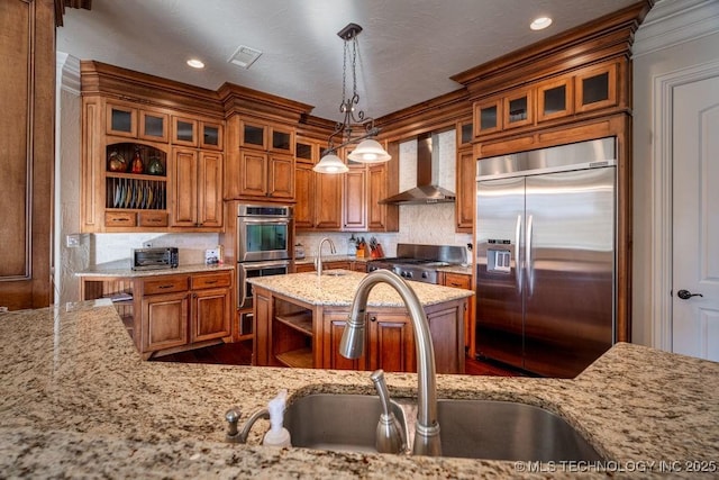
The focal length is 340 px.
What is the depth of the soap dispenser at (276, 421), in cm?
60.2
